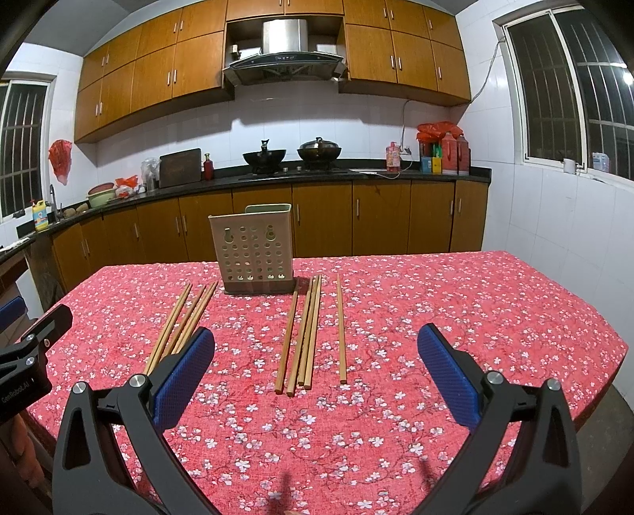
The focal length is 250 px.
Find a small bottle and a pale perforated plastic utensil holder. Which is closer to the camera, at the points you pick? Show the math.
Small bottle: at (208, 165), depth ~ 177.7 cm
Pale perforated plastic utensil holder: at (252, 242), depth ~ 38.0 cm
Comparison: 38.0 < 177.7
Answer: pale perforated plastic utensil holder
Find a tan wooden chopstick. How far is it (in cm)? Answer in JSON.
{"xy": [293, 303], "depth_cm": 37.8}
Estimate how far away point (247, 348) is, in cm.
28.5
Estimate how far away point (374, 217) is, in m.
1.562
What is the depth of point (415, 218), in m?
1.588
